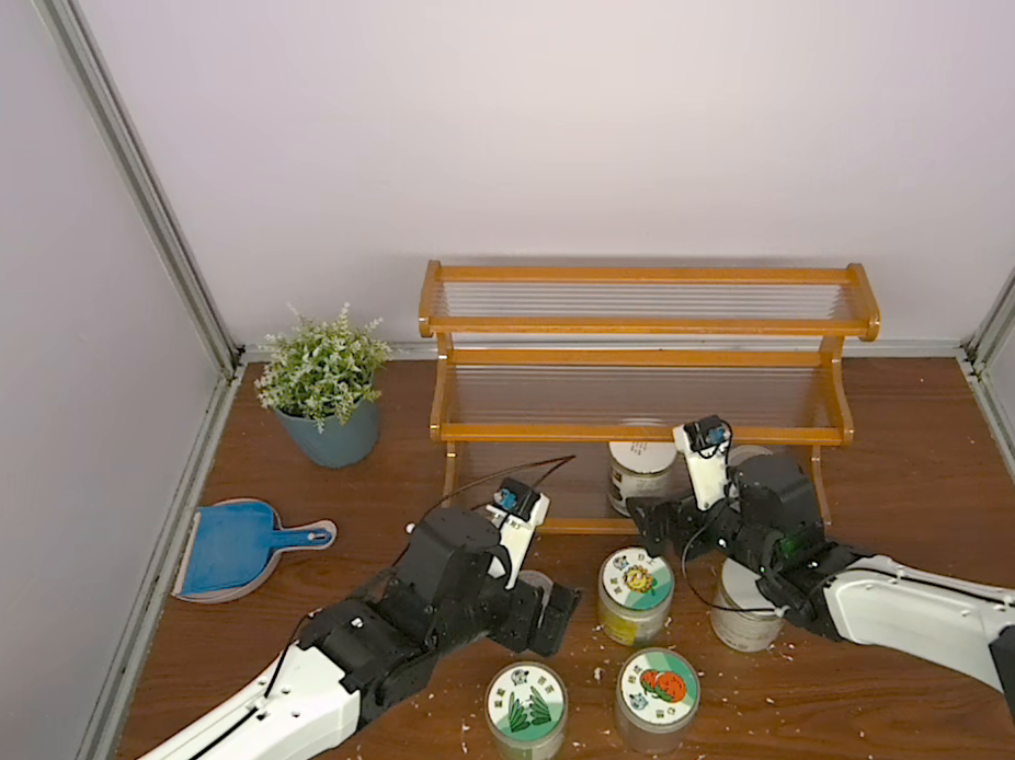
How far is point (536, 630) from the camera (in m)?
0.723
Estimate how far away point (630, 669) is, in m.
0.821
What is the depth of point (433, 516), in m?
0.607
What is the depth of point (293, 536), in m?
1.008
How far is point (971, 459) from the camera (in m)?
1.132
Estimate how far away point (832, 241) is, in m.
1.096
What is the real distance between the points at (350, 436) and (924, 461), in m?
0.779
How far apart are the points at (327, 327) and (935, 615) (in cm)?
77.6
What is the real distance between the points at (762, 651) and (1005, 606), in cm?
42.0
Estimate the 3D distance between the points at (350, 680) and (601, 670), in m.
0.428
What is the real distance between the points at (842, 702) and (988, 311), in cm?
67.4
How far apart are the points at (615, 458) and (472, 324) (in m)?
0.245
